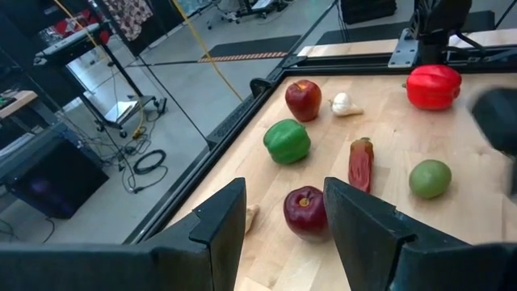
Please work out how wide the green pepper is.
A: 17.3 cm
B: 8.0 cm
B
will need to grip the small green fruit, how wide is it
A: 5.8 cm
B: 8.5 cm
A
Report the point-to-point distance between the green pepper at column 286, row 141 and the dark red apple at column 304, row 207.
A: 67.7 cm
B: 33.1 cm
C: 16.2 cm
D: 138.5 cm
C
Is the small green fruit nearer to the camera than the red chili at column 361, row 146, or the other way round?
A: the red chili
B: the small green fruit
B
